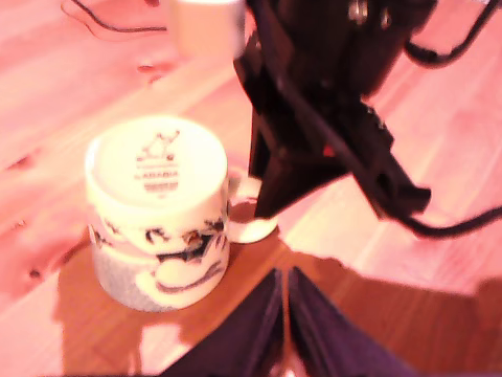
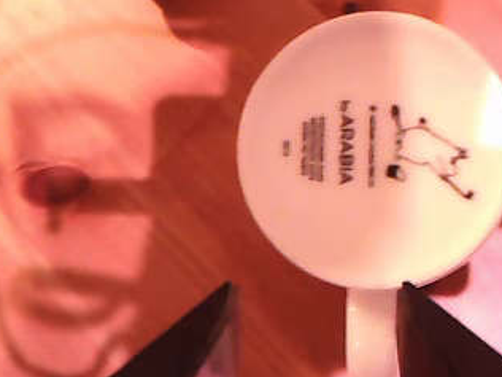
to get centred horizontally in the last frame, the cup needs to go left.
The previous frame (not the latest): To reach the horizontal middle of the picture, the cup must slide right.
